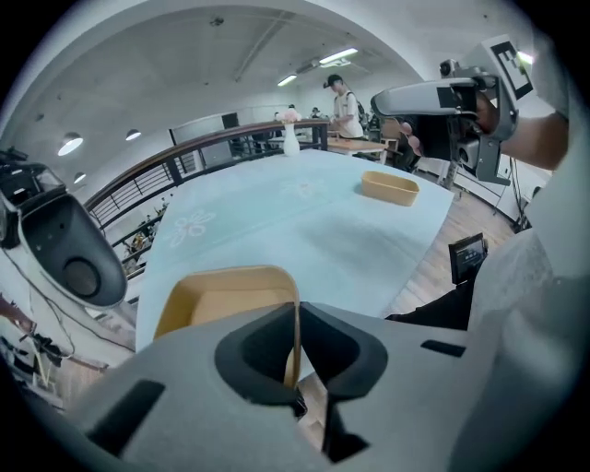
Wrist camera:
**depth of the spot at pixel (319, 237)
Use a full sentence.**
Looking through the camera, the spot at pixel (319, 237) is about 25.5 centimetres away.

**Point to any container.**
(225, 300)

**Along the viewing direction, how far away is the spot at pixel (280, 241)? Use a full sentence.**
The image puts the spot at pixel (280, 241) at a depth of 25.5 centimetres.

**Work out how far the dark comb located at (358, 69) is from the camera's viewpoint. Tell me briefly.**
This photo doesn't show any dark comb.

